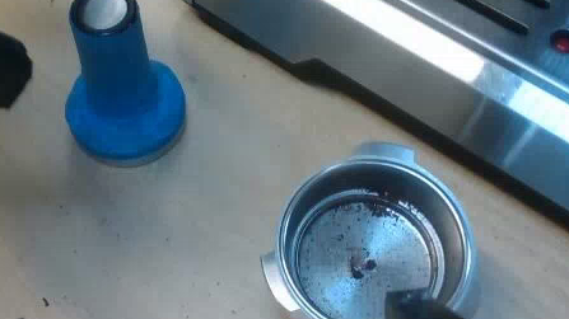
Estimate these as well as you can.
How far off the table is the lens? 283 mm
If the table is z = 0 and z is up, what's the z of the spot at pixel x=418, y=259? 46 mm
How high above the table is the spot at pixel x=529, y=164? 35 mm
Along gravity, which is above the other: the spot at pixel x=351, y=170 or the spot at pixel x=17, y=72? The spot at pixel x=17, y=72
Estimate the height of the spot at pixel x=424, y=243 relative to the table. 48 mm
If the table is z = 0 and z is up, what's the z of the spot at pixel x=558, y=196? 30 mm
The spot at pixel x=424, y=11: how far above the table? 56 mm
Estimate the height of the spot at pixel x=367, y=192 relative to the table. 55 mm
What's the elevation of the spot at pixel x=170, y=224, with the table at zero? 0 mm
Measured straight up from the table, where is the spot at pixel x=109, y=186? 0 mm
